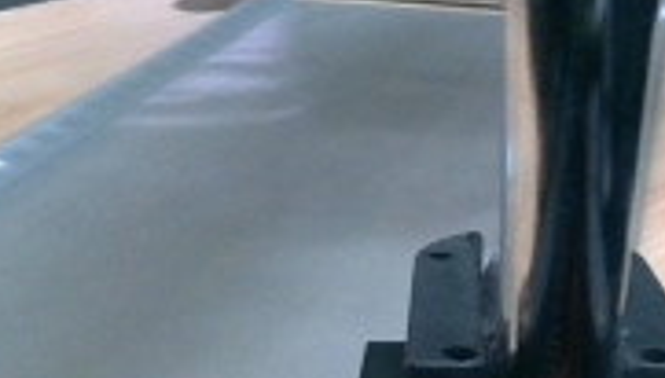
**Given 70 centimetres, is the spot at <391, 148> nearer the camera than that? Yes or no?**
Yes.

**Along the viewing direction, how far away is the spot at <475, 291>? A rough figure will do. Don't use digits.**
Nine centimetres.

**which of the spot at <648, 350> and the spot at <203, 122> does the camera see from farther away**
The spot at <203, 122>.

**Depth of the spot at <156, 12> from the viewer? A rough figure will do. Don't use digits.**
Fifty-six centimetres.

**How far away from the viewer does the spot at <328, 185> sit? A rough figure will do. Don't use digits.**
Thirty-three centimetres.

**How far back from the lens is the spot at <273, 214>? A rough figure will do. Don't use digits.**
Thirty-one centimetres.

**If you stretched a string from the spot at <475, 291> straight to the spot at <648, 350>, how long would it be? A rough figure will do. Don't use digits.**
Two centimetres.

